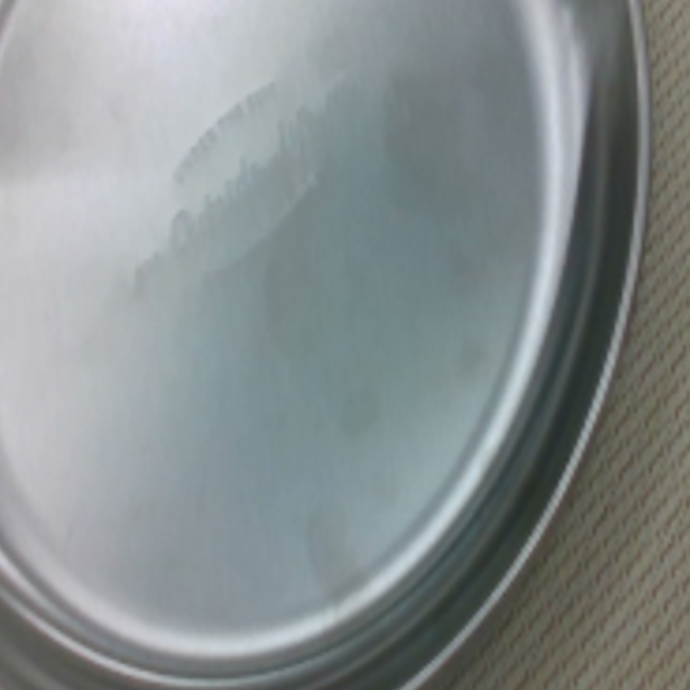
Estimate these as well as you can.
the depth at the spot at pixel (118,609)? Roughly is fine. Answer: I'd say 7 inches.
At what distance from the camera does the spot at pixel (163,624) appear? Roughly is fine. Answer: About 7 inches.
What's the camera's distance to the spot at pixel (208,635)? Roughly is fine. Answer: It's 7 inches away.
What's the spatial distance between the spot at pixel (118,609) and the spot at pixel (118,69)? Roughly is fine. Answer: Approximately 3 inches.
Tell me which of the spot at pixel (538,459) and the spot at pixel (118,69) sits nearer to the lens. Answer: The spot at pixel (538,459) is in front.
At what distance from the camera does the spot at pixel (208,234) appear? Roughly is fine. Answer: Close to 8 inches.
